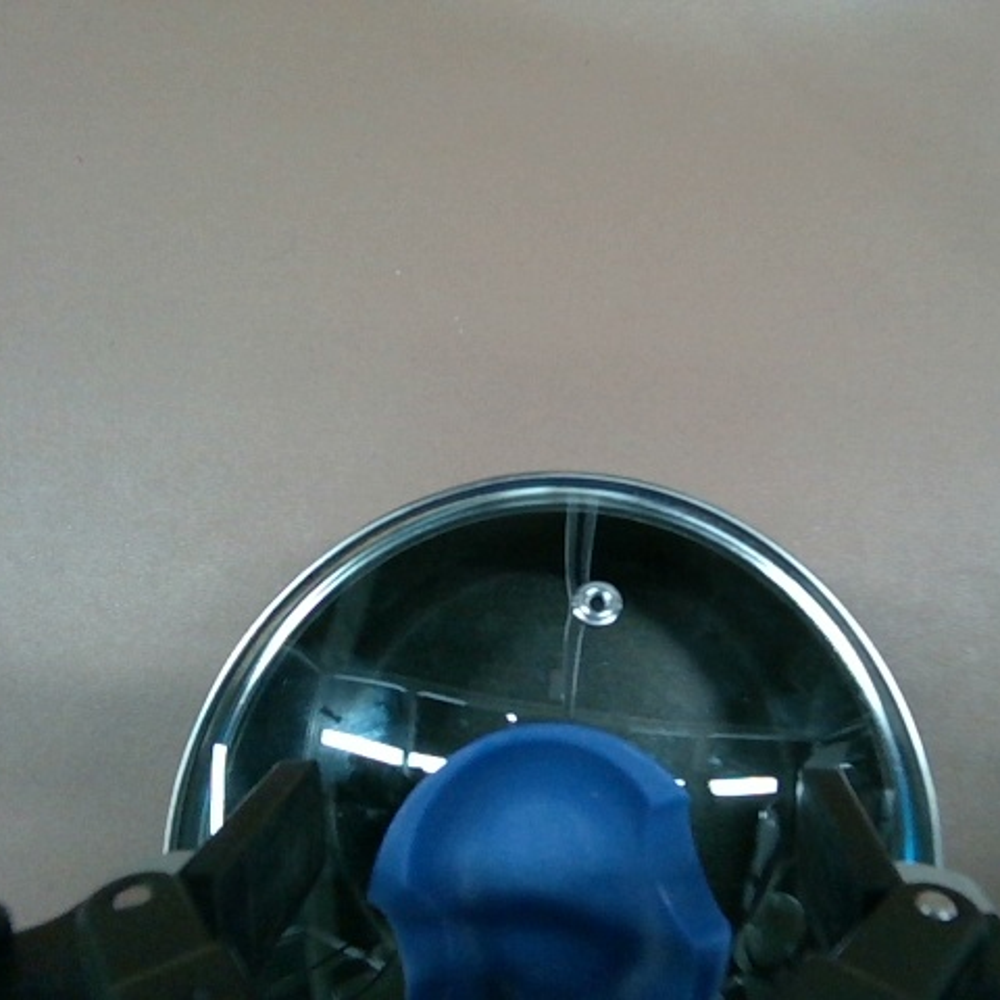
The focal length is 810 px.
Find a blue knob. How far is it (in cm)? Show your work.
Position in the image: (538, 876)
Edge pixels: (376, 862), (698, 862)
Span in pixels = 698 - 376 = 322 px
True span ~ 5.4 cm
Distance = focal length * true span / span in pixels = 810 * 5.4 / 322 = 13.6 cm
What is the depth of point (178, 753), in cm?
25.9
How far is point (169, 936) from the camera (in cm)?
9.9
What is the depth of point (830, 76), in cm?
31.9
